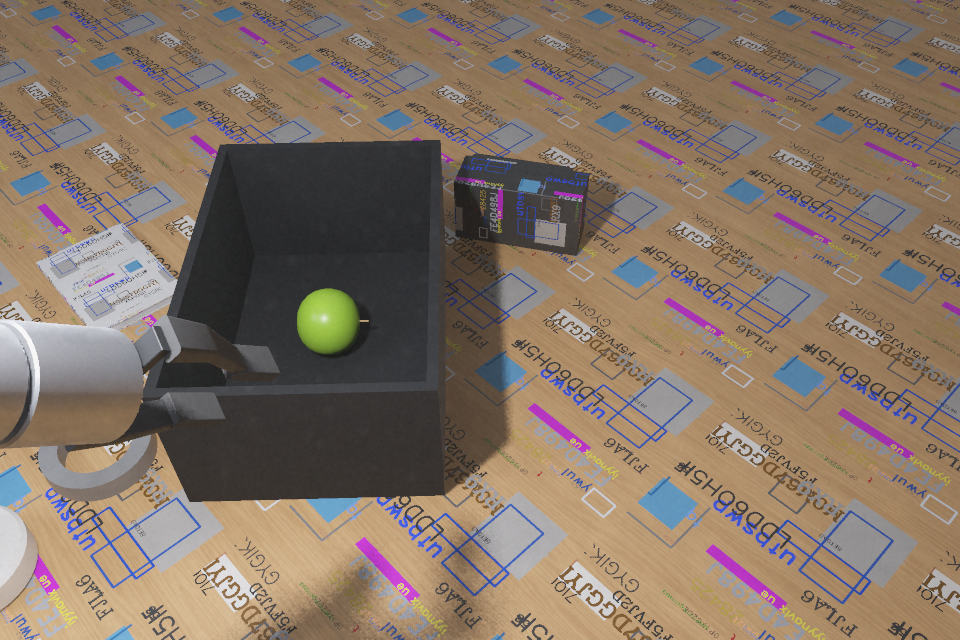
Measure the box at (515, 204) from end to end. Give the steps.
Physical size ≈ 16.7 cm
Opposite edges: (454, 195), (584, 214)
Size in pixels = √((584 − 454)² + (214 − 195)²) = 131 px
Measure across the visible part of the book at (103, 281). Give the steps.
Physical size ≈ 12.3 cm
Opposite edges: (71, 308), (146, 248)
Size in pixels = √((146 − 71)² + (308 − 248)²) = 96 px
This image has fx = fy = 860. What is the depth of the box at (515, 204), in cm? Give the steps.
Depth = focal length × physical size / size in pixels = 860 × 16.7 / 131 = 109.6 cm
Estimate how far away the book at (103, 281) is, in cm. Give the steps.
Depth = focal length × physical size / size in pixels = 860 × 12.3 / 96 = 110.2 cm
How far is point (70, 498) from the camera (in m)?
0.879
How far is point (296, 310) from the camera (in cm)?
106.2
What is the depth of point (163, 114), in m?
1.367
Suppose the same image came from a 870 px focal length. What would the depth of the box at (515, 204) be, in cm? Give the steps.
Depth = focal length × physical size / size in pixels = 870 × 16.7 / 131 = 110.9 cm
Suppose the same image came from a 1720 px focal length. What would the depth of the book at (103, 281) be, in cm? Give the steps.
Depth = focal length × physical size / size in pixels = 1720 × 12.3 / 96 = 220.4 cm
